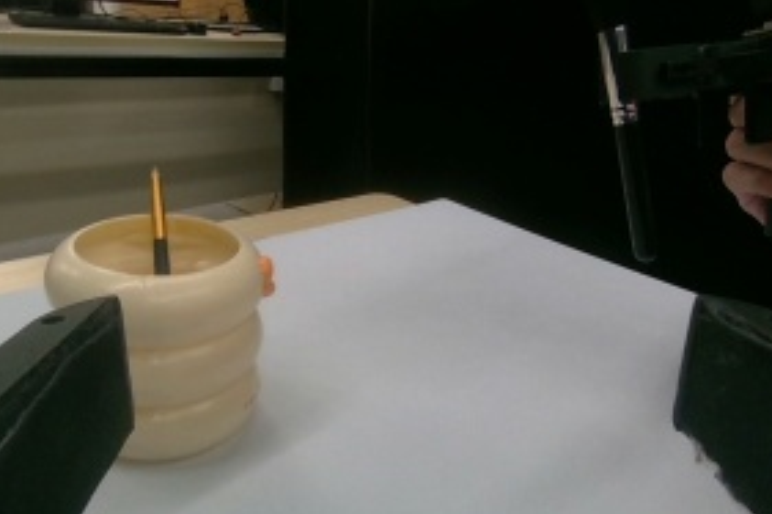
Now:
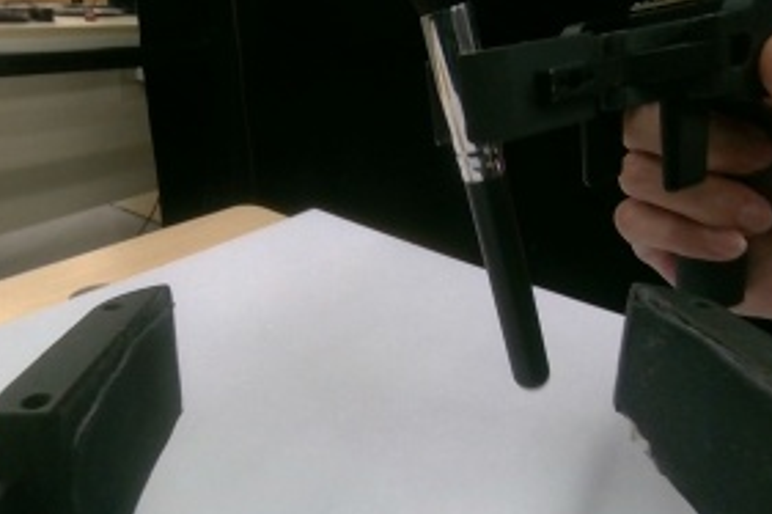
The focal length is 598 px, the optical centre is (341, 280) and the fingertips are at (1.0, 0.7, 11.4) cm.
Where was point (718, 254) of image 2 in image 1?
out of view
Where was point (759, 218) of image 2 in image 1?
out of view
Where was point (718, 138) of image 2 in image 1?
out of view
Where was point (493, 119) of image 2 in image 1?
[632, 89]
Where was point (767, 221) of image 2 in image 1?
out of view
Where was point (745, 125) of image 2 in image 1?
out of view
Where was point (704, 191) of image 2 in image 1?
out of view
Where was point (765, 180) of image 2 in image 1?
out of view
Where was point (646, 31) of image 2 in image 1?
[735, 44]
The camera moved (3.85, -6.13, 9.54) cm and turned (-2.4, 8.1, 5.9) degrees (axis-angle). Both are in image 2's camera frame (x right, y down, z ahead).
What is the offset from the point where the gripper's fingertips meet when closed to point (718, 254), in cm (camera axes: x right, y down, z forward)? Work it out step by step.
Same point in image 1: out of view, so can't triangulate
Estimated depth ≈ 20.4 cm
Right of the camera = (x - centre x) · depth / focal length = (718 - 341) · 20.4 / 598 = 12.9 cm
Down from the camera = (y - centre y) · depth / focal length = (254 - 280) · 20.4 / 598 = -0.9 cm
Offset = (right, down, depth) - fingertips = (12.9, -0.9, 20.4) - (1.0, 0.7, 11.4) = (11.9, -1.6, 9.0) cm
Between the fingers? no
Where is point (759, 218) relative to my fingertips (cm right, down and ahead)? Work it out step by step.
Same point in image 1: out of view, so can't triangulate
Estimated depth ≈ 19.7 cm
Right of the camera = (x - centre x) · depth / focal length = (759 - 341) · 19.7 / 598 = 13.8 cm
Down from the camera = (y - centre y) · depth / focal length = (218 - 280) · 19.7 / 598 = -2.0 cm
Offset = (right, down, depth) - fingertips = (13.8, -2.0, 19.7) - (1.0, 0.7, 11.4) = (12.8, -2.7, 8.3) cm
Between the fingers? no
